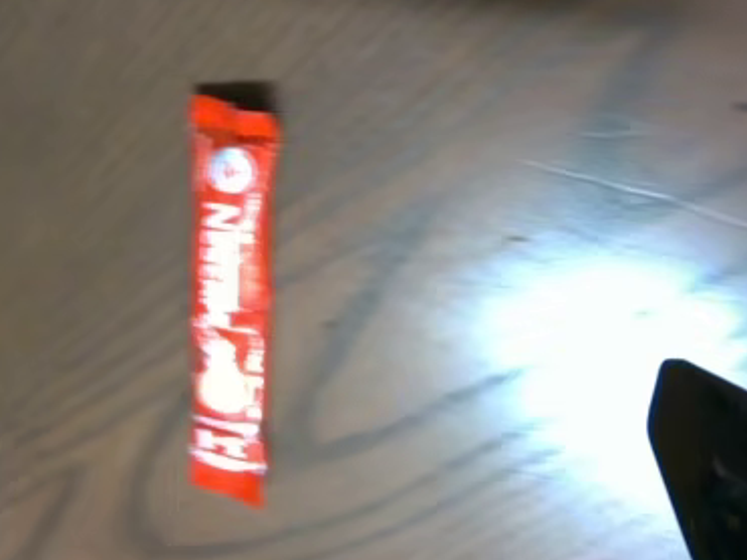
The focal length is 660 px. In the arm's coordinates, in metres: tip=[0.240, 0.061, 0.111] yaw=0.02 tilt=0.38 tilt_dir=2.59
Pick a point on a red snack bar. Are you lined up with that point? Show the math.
Red snack bar: pixel (234, 131)
Spot straight below the gripper: (427, 223)
Error right in the picture ≈ -0.061 m
Error up in the picture ≈ 0.027 m
Picture right, in the arm's axes = (cos(yaw), sin(yaw)) = (cos(0.02), sin(0.02)) = (1.000, 0.020)
Picture up, in the arm's axes = (-sin(yaw), cos(yaw)) = (-0.020, 1.000)
Move = error right * picture right + error up * picture up = -0.061 * (1.000, 0.020) + 0.027 * (-0.020, 1.000) = (-0.062, 0.026) m
New position = tip + move = (0.240, 0.061) + (-0.062, 0.026) = (0.178, 0.087) m
Distance to move = sqrt((-0.062)^2 + 0.026^2) = 0.067 m
Lined up (within 0.02 m)? 0.067 >= 0.02, so no
